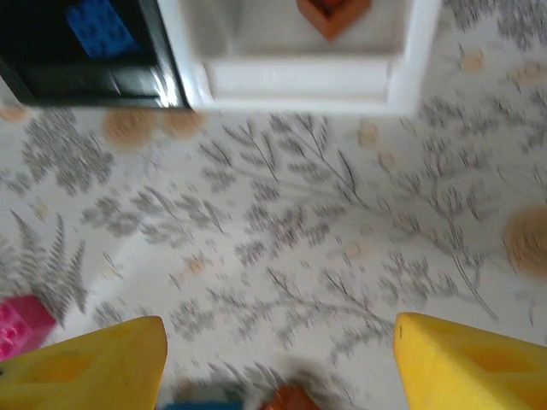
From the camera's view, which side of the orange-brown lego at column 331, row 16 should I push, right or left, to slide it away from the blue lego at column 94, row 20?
left
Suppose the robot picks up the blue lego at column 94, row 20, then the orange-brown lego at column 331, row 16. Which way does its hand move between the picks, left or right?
right
